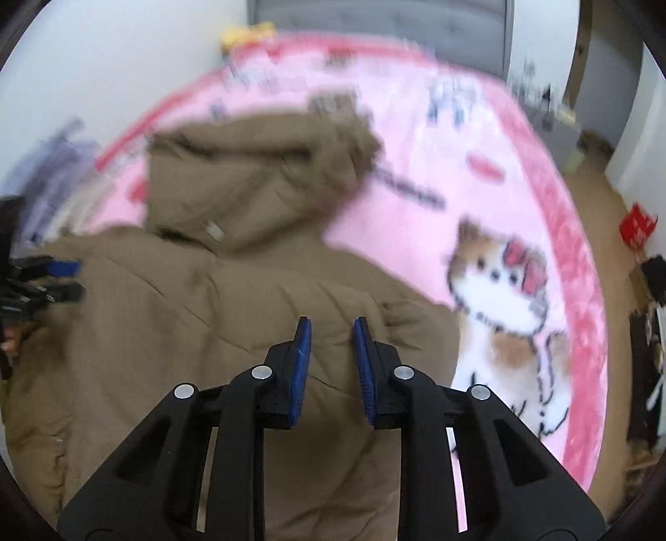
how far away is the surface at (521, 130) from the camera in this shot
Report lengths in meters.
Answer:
I'd say 0.445 m.
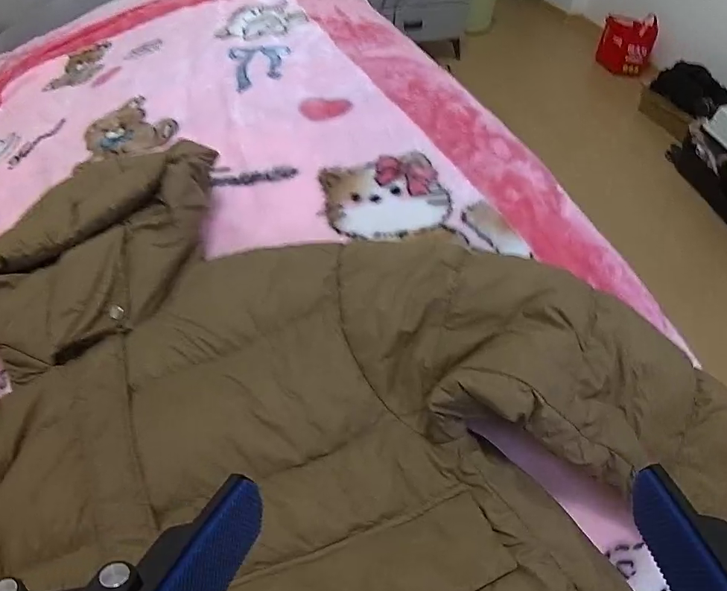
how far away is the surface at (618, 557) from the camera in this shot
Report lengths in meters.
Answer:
I'd say 0.274 m.
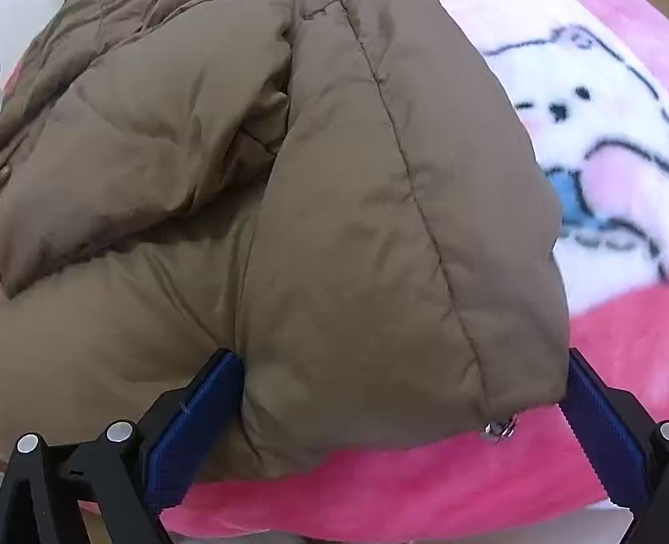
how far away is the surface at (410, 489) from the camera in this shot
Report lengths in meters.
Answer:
I'd say 0.133 m.
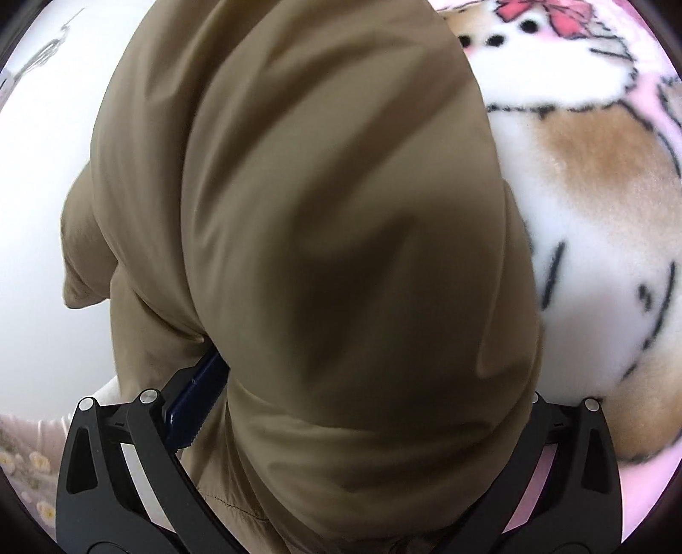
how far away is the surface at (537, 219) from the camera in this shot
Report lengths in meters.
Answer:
I'd say 0.073 m.
